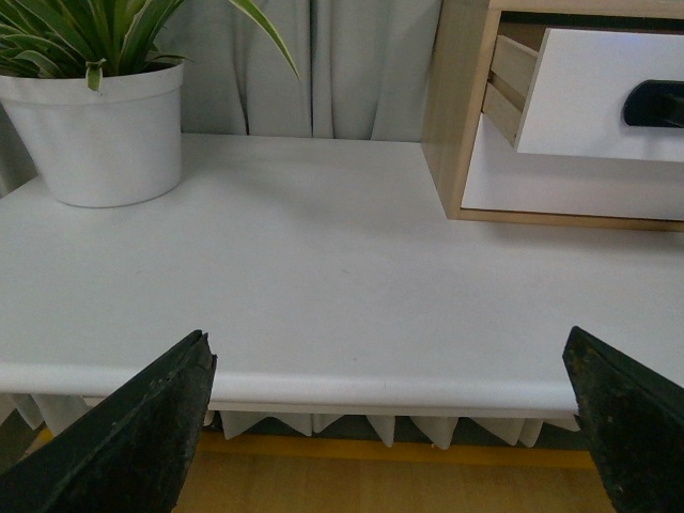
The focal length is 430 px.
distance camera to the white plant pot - 0.407 metres
